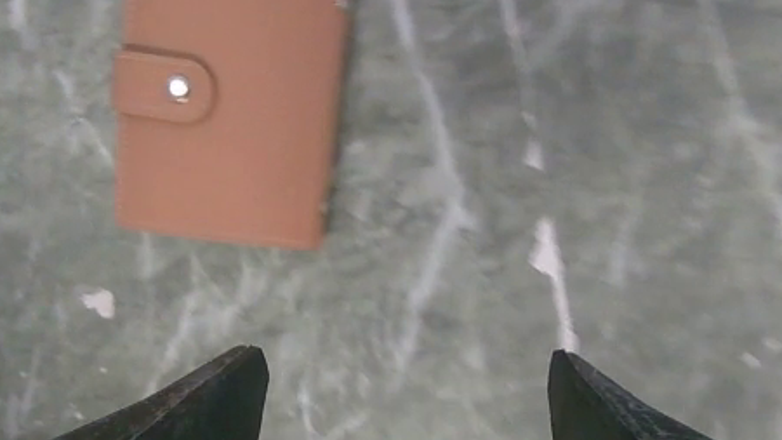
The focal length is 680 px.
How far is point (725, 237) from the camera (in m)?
0.263
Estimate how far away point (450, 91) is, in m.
0.257
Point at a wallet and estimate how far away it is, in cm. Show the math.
Position in the image: (231, 56)
Endpoints: (113, 75), (338, 102)
Span in pixels = √((338 - 113)² + (102 - 75)²) = 227 px
Actual span ≈ 7.9 cm
Distance = focal length × actual span / span in pixels = 680 × 7.9 / 227 = 23.7 cm
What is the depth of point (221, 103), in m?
0.240
